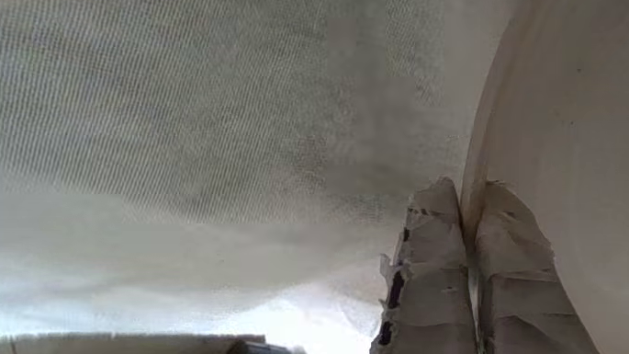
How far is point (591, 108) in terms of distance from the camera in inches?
5.93

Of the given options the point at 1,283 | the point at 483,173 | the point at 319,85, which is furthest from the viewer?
the point at 1,283

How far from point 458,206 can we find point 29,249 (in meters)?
0.13

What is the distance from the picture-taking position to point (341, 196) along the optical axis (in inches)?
7.41

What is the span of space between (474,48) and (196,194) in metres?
0.09

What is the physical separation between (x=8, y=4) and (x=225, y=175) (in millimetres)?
64

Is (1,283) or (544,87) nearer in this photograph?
(544,87)

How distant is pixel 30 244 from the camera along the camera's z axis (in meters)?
0.19

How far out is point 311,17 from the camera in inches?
6.32

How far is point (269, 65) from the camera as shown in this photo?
16.4cm

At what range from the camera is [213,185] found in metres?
0.18

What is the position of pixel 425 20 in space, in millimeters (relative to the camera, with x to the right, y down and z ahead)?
(31, -42, 165)

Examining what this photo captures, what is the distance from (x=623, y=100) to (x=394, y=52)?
6.4cm

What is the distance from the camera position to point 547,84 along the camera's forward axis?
0.14 meters

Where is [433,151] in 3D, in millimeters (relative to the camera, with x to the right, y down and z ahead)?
(37, -8, 183)

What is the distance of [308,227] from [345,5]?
0.07m

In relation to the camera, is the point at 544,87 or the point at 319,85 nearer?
the point at 544,87

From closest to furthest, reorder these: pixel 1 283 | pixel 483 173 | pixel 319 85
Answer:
1. pixel 483 173
2. pixel 319 85
3. pixel 1 283

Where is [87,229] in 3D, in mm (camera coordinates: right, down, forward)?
(-65, 16, 188)

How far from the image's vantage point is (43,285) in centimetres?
21.1

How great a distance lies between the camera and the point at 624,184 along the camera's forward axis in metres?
0.16

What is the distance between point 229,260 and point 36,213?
5.7cm

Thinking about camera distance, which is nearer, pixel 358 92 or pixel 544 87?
pixel 544 87
